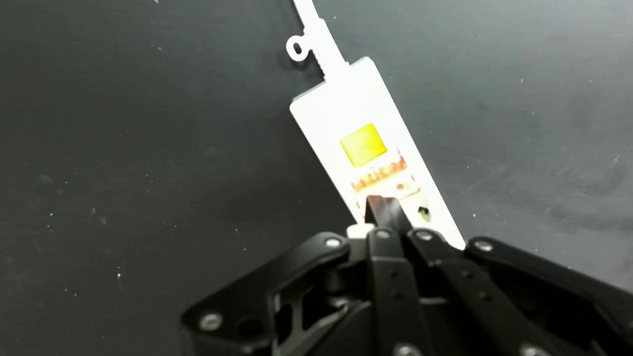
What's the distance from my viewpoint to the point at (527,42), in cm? 20.9 cm
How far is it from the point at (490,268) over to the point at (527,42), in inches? 6.2 in
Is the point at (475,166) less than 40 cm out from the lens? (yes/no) yes
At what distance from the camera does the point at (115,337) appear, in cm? 29.9 cm
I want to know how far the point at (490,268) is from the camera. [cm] 11.4 cm
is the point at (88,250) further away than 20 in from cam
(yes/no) no
